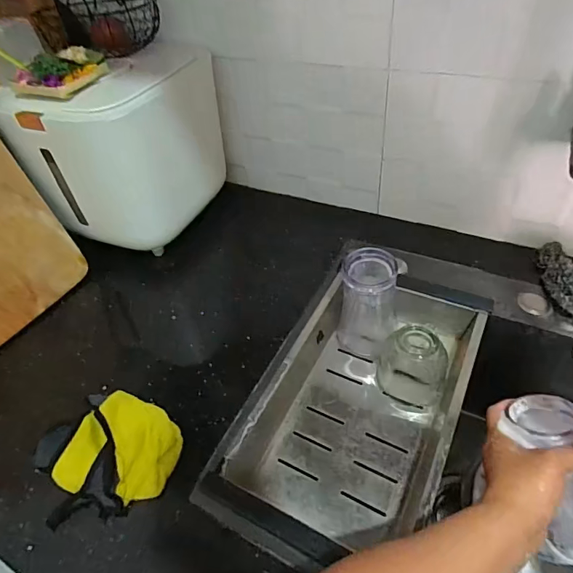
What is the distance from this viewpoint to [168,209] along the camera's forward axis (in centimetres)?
66.4

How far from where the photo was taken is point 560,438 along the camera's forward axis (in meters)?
0.393

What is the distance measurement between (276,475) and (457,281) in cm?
34.5

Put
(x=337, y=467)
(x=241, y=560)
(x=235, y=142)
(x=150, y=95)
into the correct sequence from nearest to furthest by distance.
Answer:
(x=241, y=560) → (x=337, y=467) → (x=150, y=95) → (x=235, y=142)

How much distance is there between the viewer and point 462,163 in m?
0.616

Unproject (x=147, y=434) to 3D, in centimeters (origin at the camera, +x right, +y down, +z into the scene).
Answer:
(-14.6, 15.5, 46.5)

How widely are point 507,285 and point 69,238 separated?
2.047ft

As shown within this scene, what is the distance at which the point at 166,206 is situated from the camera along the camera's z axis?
2.166 ft

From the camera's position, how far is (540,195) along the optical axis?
59.5 cm

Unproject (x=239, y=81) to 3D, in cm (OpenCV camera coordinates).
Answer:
(-7.3, -31.8, 67.1)

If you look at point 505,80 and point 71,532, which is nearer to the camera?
point 71,532

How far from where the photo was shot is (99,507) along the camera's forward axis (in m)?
0.437

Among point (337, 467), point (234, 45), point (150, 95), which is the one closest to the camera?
point (337, 467)

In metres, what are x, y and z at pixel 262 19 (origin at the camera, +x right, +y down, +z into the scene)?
(-0.034, -0.376, 0.606)

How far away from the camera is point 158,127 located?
58.0 cm

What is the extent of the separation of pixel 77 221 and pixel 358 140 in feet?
1.430

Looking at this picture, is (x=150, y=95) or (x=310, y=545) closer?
(x=310, y=545)

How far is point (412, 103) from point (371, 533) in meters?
0.514

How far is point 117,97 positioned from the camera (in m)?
0.544

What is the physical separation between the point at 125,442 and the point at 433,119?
1.787 feet

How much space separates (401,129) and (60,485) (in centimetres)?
59.4

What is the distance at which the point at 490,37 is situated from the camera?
0.502 m

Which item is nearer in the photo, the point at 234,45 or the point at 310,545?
the point at 310,545
